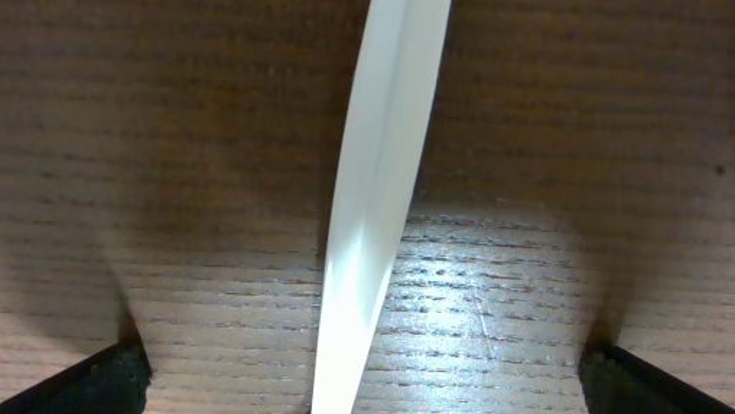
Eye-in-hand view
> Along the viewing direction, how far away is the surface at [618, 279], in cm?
approx. 8.7 centimetres
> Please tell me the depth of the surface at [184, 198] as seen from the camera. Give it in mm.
approx. 78 millimetres
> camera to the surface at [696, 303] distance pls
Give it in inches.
approx. 3.5 inches
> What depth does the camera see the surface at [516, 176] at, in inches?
approx. 3.0 inches
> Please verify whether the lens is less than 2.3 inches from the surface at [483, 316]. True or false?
false
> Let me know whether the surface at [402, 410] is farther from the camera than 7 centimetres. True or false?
true
